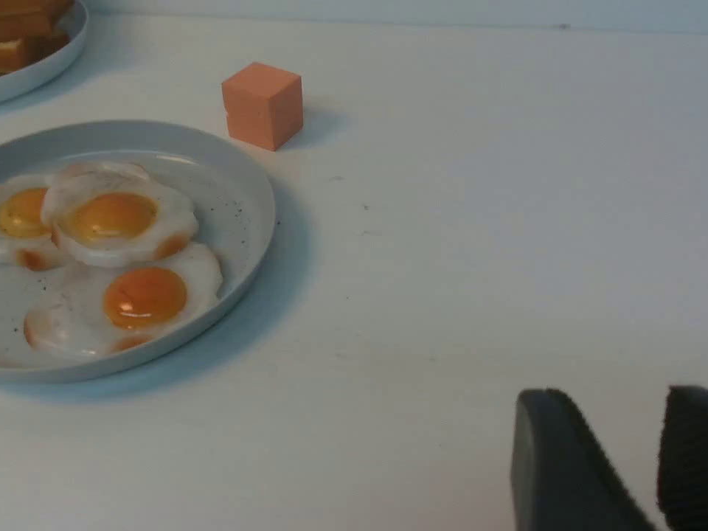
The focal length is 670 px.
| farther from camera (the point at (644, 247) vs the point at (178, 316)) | point at (644, 247) |
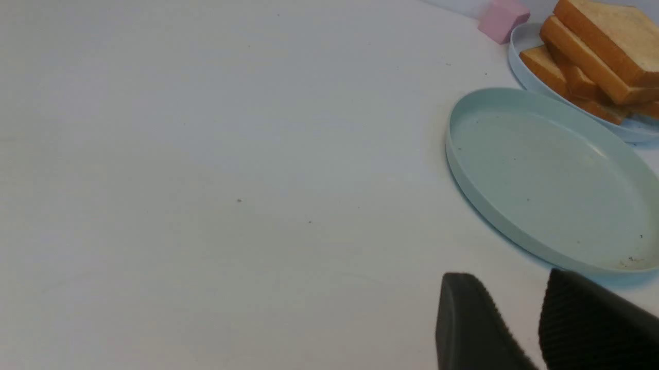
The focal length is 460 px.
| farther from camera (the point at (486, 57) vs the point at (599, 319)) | point at (486, 57) |
